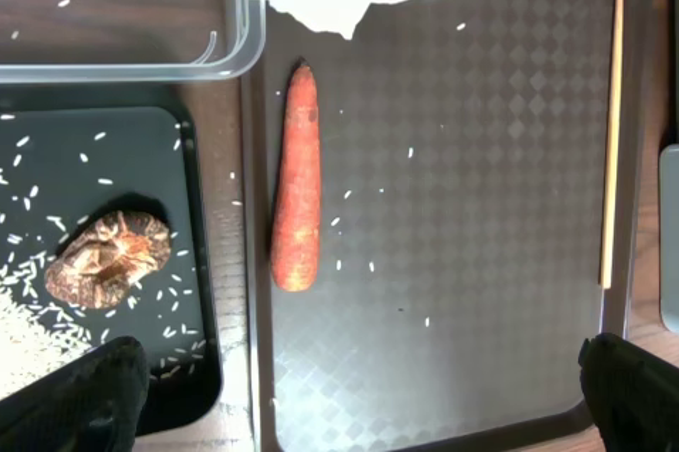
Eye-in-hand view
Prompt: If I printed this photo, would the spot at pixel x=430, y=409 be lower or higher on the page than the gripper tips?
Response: lower

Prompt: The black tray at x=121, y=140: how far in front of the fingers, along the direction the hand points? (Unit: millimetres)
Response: 176

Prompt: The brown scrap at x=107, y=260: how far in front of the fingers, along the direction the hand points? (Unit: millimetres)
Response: 138

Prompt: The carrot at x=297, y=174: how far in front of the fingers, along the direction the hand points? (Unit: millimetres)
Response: 184

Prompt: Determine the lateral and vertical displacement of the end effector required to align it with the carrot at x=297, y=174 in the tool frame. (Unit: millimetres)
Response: left: 42 / down: 37

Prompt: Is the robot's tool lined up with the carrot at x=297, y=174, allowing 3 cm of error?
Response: no

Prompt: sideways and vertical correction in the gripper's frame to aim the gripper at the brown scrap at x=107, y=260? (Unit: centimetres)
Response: left: 14.2 / down: 6.9

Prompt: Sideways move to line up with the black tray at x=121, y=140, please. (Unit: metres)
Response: left: 0.139

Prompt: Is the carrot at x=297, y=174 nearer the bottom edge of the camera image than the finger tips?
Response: no

